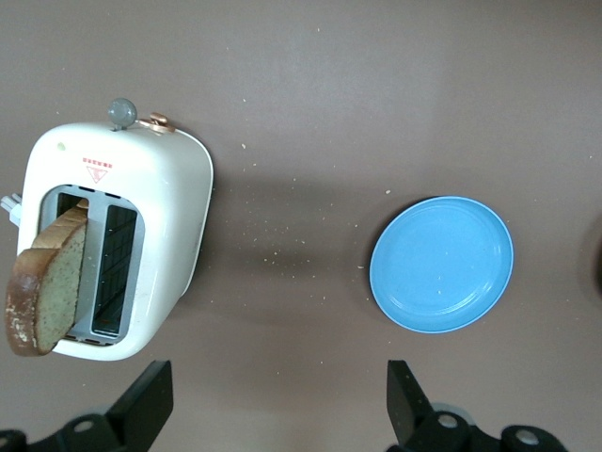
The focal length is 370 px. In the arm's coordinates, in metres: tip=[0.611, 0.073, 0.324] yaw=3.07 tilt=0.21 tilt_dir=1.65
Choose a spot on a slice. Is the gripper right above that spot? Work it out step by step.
Slice: at (42, 289)
Where the gripper would land: (287, 203)
Error right in the image ≈ -0.178 m
Error up in the image ≈ -0.008 m
Image right, in the arm's axes = (cos(yaw), sin(yaw)) = (cos(3.07), sin(3.07)) = (-0.997, 0.072)
Image up, in the arm's axes = (-sin(yaw), cos(yaw)) = (-0.072, -0.997)
Move = error right × image right + error up × image up = -0.178 × (-0.997, 0.072) + (-0.008) × (-0.072, -0.997) = (0.178, -0.005) m
New position = tip + move = (0.611, 0.073) + (0.178, -0.005) = (0.789, 0.068) m
Length of the move = √(0.178² + (-0.005)²) = 0.178 m
Lined up (within 0.02 m)? 0.178 ≥ 0.02, so no
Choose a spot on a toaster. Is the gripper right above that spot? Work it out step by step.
Toaster: at (143, 173)
Where the gripper would land: (287, 203)
Error right in the image ≈ -0.117 m
Error up in the image ≈ 0.066 m
Image right, in the arm's axes = (cos(yaw), sin(yaw)) = (cos(3.07), sin(3.07)) = (-0.997, 0.072)
Image up, in the arm's axes = (-sin(yaw), cos(yaw)) = (-0.072, -0.997)
Move = error right × image right + error up × image up = -0.117 × (-0.997, 0.072) + 0.066 × (-0.072, -0.997) = (0.112, -0.074) m
New position = tip + move = (0.611, 0.073) + (0.112, -0.074) = (0.723, -0.001) m
Length of the move = √(0.112² + (-0.074)²) = 0.134 m
Lined up (within 0.02 m)? 0.134 ≥ 0.02, so no
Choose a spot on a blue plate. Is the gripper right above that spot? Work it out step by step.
Blue plate: at (444, 256)
Where the gripper would land: (287, 203)
Error right in the image ≈ 0.216 m
Error up in the image ≈ -0.082 m
Image right, in the arm's axes = (cos(yaw), sin(yaw)) = (cos(3.07), sin(3.07)) = (-0.997, 0.072)
Image up, in the arm's axes = (-sin(yaw), cos(yaw)) = (-0.072, -0.997)
Move = error right × image right + error up × image up = 0.216 × (-0.997, 0.072) + (-0.082) × (-0.072, -0.997) = (-0.209, 0.097) m
New position = tip + move = (0.611, 0.073) + (-0.209, 0.097) = (0.402, 0.170) m
Length of the move = √((-0.209)² + 0.097²) = 0.230 m
Lined up (within 0.02 m)? 0.230 ≥ 0.02, so no
